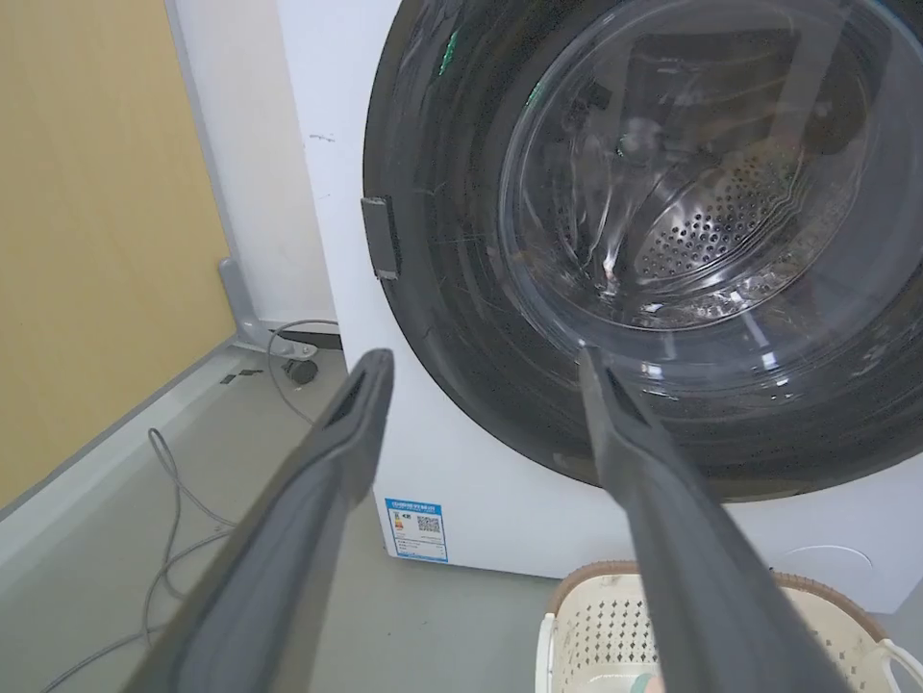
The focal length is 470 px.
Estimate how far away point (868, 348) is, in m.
0.342
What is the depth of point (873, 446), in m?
0.352
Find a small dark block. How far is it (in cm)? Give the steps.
Location: (380, 237)
Edges: (374, 196), (388, 280)
Span in the image = sqrt((388 - 374)^2 + (280 - 196)^2) = 85 px
Actual span ≈ 6.2 cm
Distance from the camera = focal length * actual span / span in the image = 470 * 6.2 / 85 = 34.3 cm
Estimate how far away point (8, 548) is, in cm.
64.1
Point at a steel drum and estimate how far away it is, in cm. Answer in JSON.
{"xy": [722, 222], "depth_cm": 38.0}
